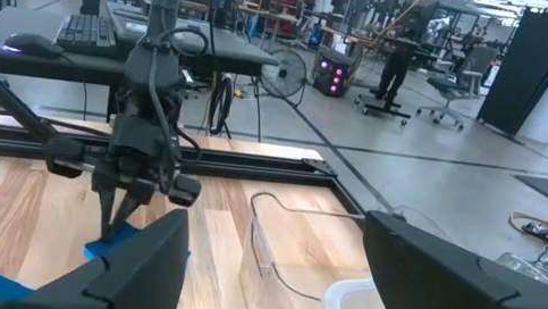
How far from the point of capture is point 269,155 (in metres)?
0.837

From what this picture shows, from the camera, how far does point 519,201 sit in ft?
12.004

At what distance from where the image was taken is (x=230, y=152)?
0.764 metres

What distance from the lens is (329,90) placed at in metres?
5.543

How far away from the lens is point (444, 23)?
5.809 m

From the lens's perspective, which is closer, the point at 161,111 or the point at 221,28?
the point at 161,111

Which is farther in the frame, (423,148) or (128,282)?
(423,148)

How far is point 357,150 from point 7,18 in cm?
324.9

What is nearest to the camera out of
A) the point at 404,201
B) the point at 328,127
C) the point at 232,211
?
the point at 232,211

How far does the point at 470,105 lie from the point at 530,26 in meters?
1.498

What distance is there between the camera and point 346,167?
3.375 metres

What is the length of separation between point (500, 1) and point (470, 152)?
2523 millimetres

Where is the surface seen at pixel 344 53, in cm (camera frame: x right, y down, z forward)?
(101.8, -147.3, 555.2)

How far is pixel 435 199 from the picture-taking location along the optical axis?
3.246 meters

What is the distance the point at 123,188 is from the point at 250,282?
0.655 ft

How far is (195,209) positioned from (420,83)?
672.0 cm

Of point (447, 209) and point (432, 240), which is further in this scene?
point (447, 209)

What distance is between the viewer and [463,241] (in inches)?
105.67

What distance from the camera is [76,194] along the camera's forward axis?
52.3cm

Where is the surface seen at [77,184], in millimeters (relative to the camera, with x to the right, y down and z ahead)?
(-306, 47, 547)

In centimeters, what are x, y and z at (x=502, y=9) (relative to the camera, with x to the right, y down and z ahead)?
(328.9, -209.5, 565.4)

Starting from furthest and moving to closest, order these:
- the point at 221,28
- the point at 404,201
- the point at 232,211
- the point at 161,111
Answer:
the point at 404,201 > the point at 221,28 > the point at 232,211 > the point at 161,111

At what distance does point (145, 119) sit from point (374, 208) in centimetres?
257.0
